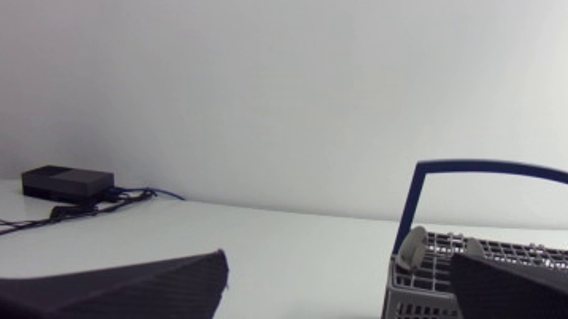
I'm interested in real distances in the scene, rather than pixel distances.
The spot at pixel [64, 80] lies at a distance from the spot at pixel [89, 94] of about 0.111 metres.
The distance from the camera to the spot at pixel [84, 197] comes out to 0.715 metres.
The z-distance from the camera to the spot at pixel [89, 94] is 0.849 metres.
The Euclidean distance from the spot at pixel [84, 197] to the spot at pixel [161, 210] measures 0.183 metres.
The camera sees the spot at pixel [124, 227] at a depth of 0.633 metres.
